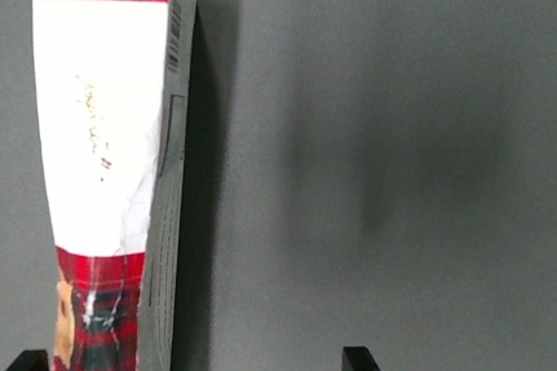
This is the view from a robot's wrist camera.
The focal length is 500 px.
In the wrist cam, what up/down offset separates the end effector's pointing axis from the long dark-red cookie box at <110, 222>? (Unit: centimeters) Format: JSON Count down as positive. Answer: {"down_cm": -4.3}
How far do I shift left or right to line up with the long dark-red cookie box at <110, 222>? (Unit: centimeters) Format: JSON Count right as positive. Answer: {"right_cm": -2.4}
